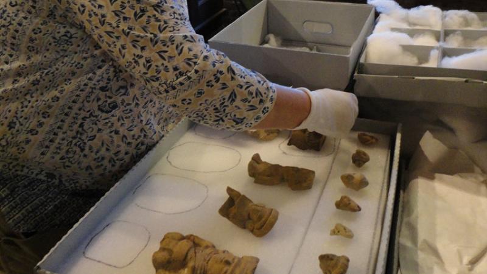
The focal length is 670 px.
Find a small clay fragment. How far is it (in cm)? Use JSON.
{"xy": [279, 174], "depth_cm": 110.6}
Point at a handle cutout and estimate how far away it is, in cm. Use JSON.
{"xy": [318, 27], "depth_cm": 150.5}
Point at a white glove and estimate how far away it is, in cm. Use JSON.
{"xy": [330, 112], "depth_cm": 112.5}
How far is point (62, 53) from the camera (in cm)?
101.4
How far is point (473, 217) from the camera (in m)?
1.083
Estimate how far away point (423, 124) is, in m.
1.213
